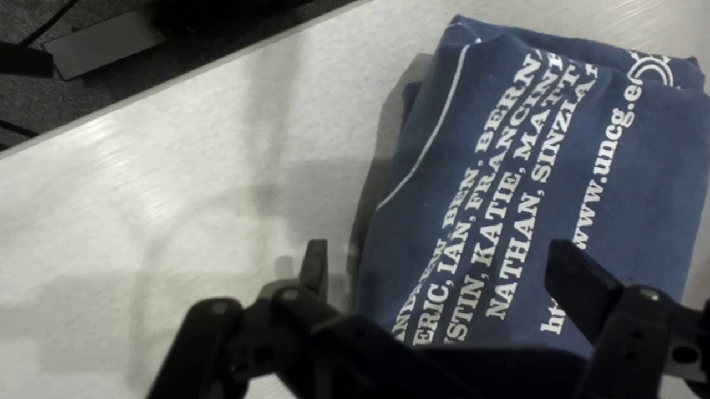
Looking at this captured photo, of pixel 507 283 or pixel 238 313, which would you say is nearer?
pixel 238 313

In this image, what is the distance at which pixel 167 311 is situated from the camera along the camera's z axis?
199mm

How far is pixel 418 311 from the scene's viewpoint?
0.198 m

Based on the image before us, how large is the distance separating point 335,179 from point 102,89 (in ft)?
2.690

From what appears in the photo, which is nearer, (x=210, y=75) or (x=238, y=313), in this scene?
(x=238, y=313)

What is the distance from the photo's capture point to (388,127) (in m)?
0.205

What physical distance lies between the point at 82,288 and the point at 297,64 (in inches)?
5.60

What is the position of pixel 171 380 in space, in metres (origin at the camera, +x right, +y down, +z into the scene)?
(-0.038, 0.037, 0.083)

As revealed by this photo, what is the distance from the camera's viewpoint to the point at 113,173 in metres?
0.179

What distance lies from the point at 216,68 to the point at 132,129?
4.5 centimetres

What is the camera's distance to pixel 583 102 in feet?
0.588

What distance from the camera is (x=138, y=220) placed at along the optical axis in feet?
0.611

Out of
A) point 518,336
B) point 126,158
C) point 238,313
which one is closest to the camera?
point 238,313

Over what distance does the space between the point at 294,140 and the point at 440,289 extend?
100 millimetres

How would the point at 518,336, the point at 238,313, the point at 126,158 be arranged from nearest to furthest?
the point at 238,313 < the point at 126,158 < the point at 518,336

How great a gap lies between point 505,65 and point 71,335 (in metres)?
0.222

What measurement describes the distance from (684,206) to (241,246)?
22.0cm

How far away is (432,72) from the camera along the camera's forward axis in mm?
160

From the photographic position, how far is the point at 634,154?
19.2cm

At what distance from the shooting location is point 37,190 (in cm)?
17.4

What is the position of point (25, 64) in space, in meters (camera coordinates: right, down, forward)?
(-0.209, -0.086, 0.257)

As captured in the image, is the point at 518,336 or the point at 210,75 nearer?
the point at 210,75

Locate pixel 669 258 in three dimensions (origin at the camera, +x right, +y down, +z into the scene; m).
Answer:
(0.158, 0.029, 0.206)
